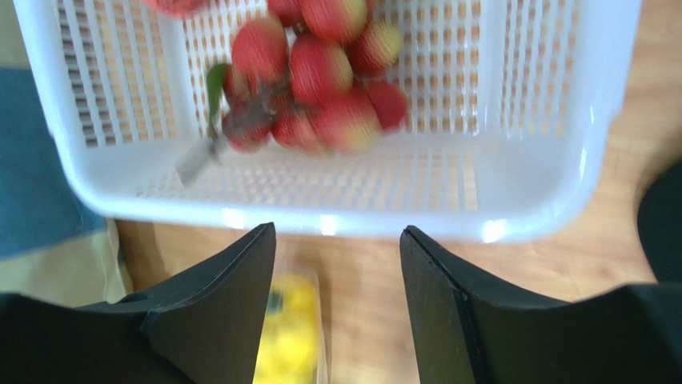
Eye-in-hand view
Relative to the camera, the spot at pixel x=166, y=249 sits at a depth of 39.9 cm.
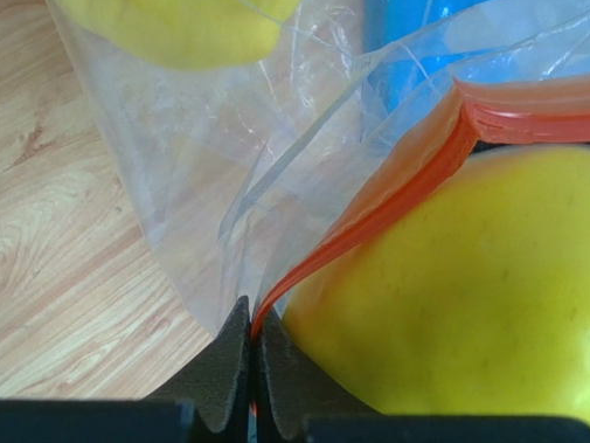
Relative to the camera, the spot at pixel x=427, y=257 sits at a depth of 10.0 cm.
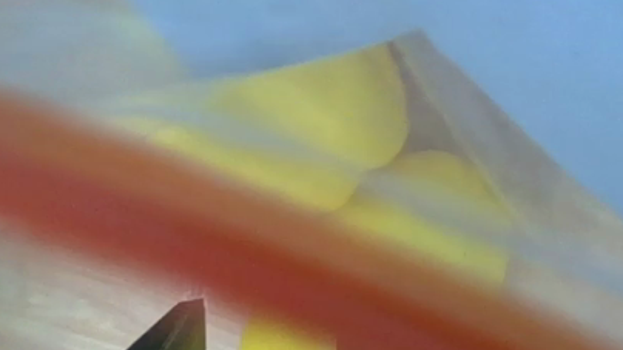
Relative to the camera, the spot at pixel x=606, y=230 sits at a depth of 22.4 cm.
